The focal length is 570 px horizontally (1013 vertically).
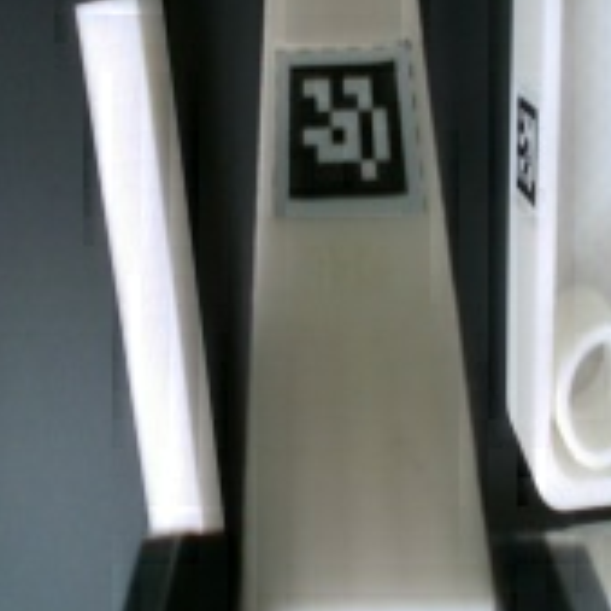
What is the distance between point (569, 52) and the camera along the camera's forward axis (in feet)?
0.693

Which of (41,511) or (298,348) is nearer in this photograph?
(298,348)

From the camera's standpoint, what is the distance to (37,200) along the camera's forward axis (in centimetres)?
22.9

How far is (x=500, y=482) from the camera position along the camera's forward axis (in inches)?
9.82

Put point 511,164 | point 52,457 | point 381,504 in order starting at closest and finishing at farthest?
point 381,504
point 511,164
point 52,457

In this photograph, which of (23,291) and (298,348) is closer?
(298,348)

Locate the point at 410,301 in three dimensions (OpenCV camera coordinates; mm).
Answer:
(15, 0, 83)

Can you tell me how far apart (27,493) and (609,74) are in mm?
258

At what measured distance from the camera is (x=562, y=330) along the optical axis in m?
0.212

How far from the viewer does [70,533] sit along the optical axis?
0.258 meters

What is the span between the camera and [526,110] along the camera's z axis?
203 millimetres

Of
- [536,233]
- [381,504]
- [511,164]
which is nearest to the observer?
[381,504]

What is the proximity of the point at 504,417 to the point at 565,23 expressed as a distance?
94 millimetres

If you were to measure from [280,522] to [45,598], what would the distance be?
0.762ft

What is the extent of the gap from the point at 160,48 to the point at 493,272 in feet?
0.454

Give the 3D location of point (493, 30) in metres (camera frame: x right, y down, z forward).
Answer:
(0.071, -0.059, 0.213)

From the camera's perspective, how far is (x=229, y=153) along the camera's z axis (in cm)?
22.4

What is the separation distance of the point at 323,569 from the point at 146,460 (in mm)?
161

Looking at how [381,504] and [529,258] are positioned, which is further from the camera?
[529,258]

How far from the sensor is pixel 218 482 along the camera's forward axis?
0.820 ft

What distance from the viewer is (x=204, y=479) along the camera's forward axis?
0.229 meters

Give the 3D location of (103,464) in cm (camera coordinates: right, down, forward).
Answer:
(-8.7, 3.9, 25.1)

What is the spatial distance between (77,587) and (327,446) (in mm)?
225
